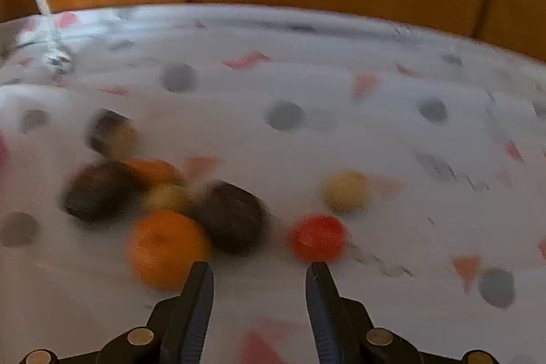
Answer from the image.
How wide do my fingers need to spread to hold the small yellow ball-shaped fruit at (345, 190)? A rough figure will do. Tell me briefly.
The physical width of the small yellow ball-shaped fruit at (345, 190) comes out to 30 millimeters.
